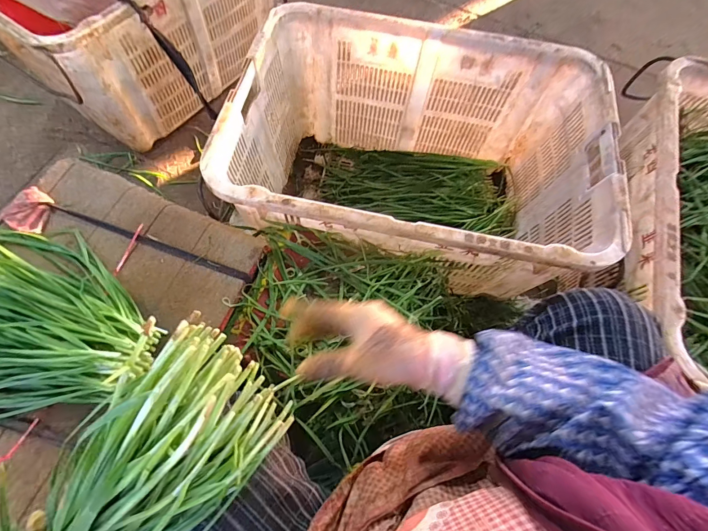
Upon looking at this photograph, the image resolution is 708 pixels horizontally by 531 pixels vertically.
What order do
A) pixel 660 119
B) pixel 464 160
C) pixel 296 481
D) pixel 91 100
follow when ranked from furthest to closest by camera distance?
1. pixel 464 160
2. pixel 91 100
3. pixel 660 119
4. pixel 296 481

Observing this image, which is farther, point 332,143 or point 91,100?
point 332,143

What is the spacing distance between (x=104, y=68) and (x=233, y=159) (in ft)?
1.290

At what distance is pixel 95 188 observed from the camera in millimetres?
566

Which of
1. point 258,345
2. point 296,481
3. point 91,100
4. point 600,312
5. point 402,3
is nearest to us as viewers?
point 296,481

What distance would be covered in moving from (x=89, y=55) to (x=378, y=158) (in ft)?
2.292

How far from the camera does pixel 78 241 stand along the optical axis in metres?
0.525

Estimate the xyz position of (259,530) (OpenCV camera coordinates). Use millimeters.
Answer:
(-82, 230, 308)

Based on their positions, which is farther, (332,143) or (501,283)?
(332,143)

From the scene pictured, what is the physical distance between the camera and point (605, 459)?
27.0cm

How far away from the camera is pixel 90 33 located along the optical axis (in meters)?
0.658

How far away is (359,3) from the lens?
1.302 meters

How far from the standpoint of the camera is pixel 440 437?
1.182 ft

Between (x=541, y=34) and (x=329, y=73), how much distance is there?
40.07 inches

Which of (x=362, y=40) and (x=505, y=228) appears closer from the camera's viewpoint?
(x=362, y=40)

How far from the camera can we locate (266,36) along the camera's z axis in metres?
0.675

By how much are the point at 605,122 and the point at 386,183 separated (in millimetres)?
476

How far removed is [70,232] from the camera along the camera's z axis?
532 millimetres

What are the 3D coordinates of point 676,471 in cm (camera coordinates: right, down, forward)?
(20.4, 13.0, 23.1)

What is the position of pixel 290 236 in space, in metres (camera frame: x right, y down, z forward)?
(-0.112, -0.050, 0.609)

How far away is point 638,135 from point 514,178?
26.6 centimetres

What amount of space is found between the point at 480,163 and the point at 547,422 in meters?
0.801

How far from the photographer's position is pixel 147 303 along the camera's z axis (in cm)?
50.5
